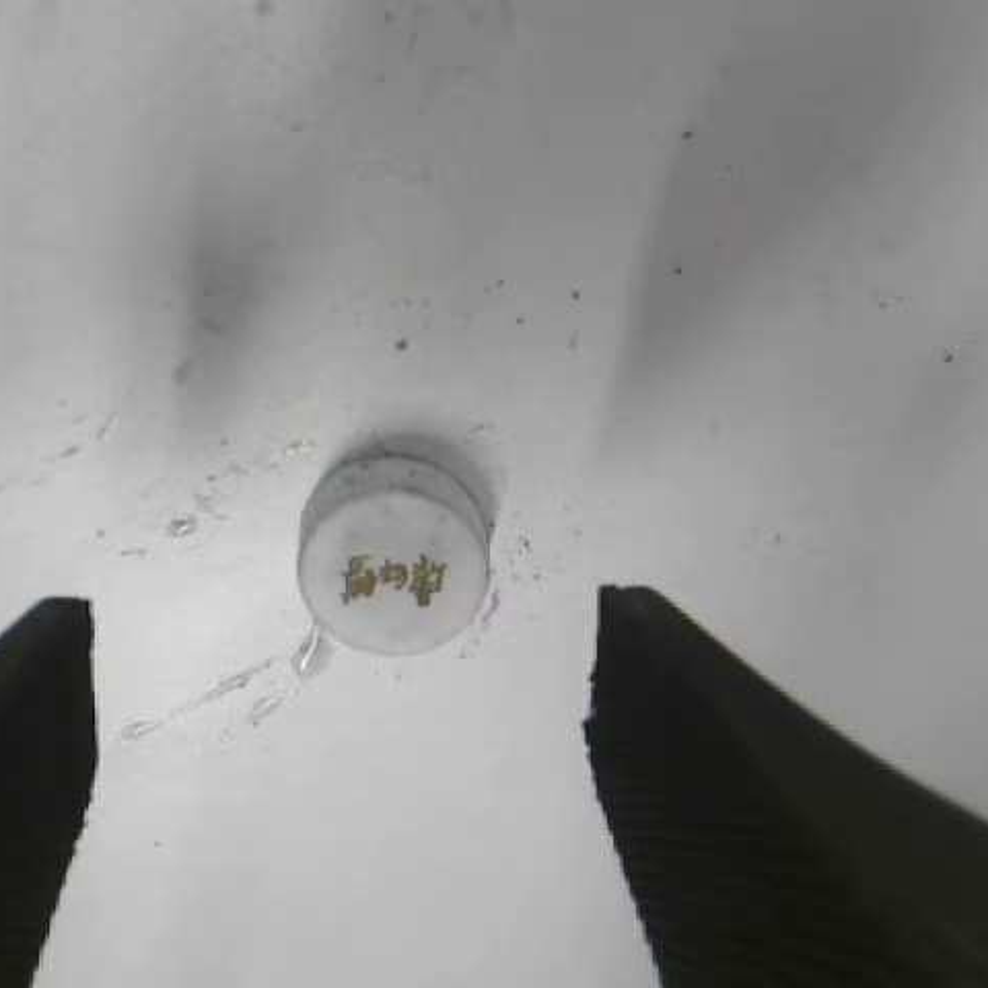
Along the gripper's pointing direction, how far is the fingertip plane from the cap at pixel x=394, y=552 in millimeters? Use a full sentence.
The approach depth from the fingertips to the cap at pixel x=394, y=552 is about 27 mm.

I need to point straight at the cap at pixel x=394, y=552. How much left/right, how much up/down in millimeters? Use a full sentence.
Aiming the tool tip at the cap at pixel x=394, y=552 without moving forward requires 7 mm right and 0 mm up.

